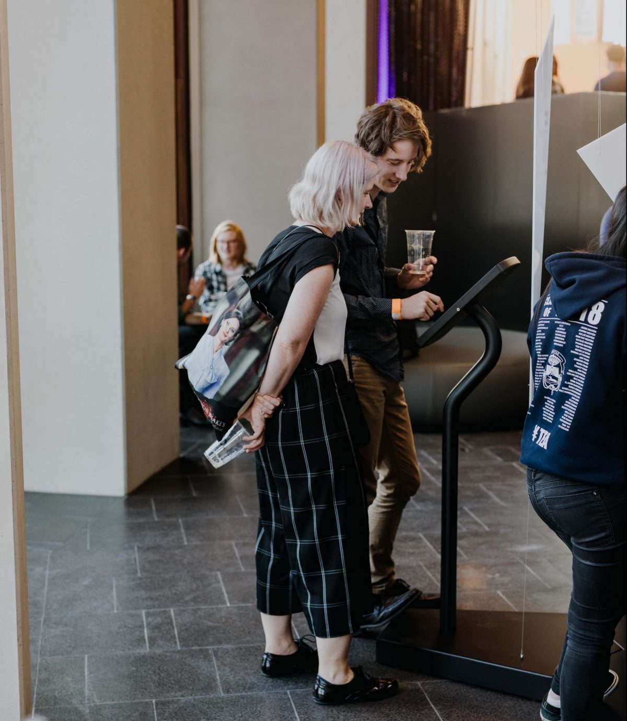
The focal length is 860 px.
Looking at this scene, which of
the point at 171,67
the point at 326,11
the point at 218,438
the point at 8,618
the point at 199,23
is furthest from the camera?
the point at 199,23

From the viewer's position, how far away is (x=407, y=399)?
5.88 m

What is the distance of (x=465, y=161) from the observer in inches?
193

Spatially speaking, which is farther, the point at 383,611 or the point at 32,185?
the point at 32,185

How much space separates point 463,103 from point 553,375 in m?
5.84

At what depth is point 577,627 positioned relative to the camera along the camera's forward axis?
75.4 inches

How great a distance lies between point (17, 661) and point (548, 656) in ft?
4.69

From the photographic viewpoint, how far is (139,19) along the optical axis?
4.29 m

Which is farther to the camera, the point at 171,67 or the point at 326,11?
the point at 171,67

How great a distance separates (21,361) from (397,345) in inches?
95.2

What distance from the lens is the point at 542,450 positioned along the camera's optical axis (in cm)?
185

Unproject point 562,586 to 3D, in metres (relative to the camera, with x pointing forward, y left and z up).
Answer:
(3.23, -0.93, -0.85)

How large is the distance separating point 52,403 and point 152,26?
79.2 inches

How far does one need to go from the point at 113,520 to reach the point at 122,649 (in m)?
1.33

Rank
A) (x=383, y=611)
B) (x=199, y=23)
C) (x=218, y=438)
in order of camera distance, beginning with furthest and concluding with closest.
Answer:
(x=199, y=23)
(x=383, y=611)
(x=218, y=438)

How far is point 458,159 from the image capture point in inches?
196

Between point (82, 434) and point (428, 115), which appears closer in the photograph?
point (82, 434)

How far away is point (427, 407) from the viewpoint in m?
5.83

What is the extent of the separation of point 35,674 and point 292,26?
257 inches

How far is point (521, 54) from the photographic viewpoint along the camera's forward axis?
20.1 feet

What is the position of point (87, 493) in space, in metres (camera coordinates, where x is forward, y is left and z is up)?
(4.39, 1.15, -0.68)

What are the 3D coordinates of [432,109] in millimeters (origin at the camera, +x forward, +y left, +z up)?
(7336, -1018, 2141)

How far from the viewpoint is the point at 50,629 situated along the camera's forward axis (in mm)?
2855
